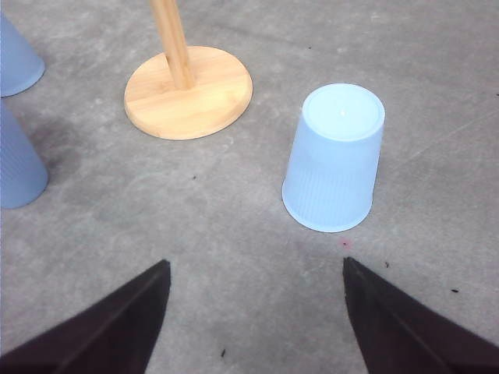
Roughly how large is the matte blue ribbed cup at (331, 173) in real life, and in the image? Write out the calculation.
Actual size ≈ 12.4 cm
Opposite edges: (318, 230), (353, 85)
Size in pixels = √((353 - 318)² + (230 - 85)²) = 149 px
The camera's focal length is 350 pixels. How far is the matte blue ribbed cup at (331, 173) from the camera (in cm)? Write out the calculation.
Depth = focal length · actual size / size in pixels = 350 · 12.4 / 149 = 29.1 cm
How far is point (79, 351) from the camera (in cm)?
7.1
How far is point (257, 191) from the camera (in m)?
0.341
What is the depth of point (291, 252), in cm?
30.3
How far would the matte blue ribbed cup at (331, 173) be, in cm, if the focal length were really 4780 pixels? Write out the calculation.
Depth = focal length · actual size / size in pixels = 4780 · 12.4 / 149 = 397.8 cm
